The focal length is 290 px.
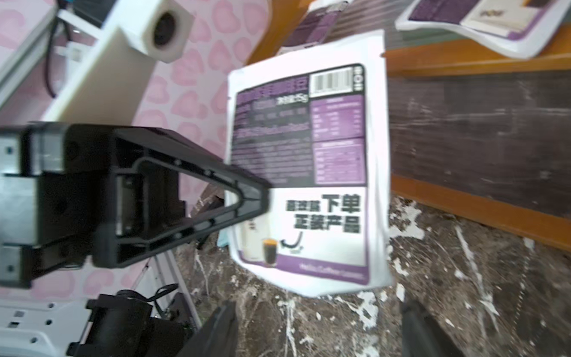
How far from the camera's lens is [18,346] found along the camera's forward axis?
363 millimetres

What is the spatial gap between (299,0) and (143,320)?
47.1 centimetres

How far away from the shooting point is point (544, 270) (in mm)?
211

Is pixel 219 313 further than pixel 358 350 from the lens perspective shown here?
No

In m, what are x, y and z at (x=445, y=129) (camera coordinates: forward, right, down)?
(0.321, 0.192, -0.054)

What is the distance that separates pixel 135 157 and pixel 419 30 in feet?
0.644

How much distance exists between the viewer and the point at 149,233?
149mm

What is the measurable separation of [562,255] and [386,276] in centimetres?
19.7

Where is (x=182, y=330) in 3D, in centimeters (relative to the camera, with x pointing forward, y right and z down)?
(49.1, -15.7, 21.8)

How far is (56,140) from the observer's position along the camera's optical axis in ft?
0.397

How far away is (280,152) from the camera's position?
14.2 centimetres

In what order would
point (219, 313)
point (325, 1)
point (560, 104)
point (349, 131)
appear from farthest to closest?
1. point (325, 1)
2. point (560, 104)
3. point (349, 131)
4. point (219, 313)

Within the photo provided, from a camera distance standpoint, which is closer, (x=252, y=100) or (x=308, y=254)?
(x=308, y=254)

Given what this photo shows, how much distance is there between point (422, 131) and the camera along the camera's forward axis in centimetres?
34.3

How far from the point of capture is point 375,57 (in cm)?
11.9

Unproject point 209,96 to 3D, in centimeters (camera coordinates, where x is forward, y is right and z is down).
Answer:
(73.2, -18.5, -19.4)

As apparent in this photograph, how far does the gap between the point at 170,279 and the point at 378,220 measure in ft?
2.040

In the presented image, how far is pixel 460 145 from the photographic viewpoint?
30.0 cm

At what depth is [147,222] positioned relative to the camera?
150mm

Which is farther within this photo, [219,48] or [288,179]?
[219,48]

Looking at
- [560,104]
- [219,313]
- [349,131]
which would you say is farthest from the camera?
[560,104]

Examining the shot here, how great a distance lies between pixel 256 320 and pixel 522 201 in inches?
13.51

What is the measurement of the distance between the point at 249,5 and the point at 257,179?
70.8 cm
